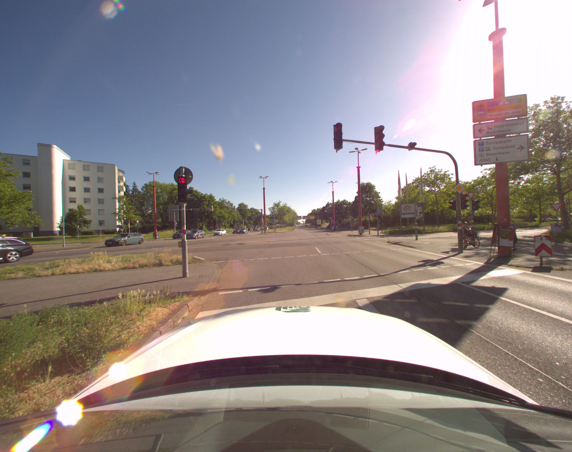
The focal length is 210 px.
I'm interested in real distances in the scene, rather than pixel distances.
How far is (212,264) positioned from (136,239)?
2268cm

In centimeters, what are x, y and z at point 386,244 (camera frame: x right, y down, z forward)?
(731, 150, 1629)

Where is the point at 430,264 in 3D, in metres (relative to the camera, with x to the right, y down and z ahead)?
(5.40, 1.51, 8.23)

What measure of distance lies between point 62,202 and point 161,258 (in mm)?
64319

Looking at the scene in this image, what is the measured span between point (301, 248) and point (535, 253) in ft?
34.6

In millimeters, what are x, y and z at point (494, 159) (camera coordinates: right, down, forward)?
(9123, -2873, 9531)

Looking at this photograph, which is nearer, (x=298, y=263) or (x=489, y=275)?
(x=489, y=275)

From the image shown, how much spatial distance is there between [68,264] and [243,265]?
7483mm

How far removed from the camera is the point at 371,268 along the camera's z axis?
303 inches

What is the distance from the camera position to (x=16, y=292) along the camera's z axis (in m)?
5.71

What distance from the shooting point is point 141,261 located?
932 centimetres

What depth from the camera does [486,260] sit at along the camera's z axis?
8978 mm

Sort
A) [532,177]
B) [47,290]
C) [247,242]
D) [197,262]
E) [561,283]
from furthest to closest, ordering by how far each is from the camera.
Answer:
[532,177], [247,242], [197,262], [47,290], [561,283]

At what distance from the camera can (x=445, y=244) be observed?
15.4 m

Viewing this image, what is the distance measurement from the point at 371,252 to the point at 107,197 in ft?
226

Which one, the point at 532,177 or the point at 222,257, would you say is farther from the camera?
the point at 532,177

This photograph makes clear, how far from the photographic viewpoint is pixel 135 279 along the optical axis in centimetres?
673

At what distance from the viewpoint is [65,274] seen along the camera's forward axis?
8101mm

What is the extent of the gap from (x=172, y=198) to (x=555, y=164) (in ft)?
291

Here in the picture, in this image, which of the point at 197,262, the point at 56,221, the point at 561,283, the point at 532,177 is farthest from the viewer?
the point at 56,221

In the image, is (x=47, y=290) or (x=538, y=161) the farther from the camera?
(x=538, y=161)

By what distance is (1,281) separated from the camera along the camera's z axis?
7.29 m

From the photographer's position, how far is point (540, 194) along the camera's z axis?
78.8 feet
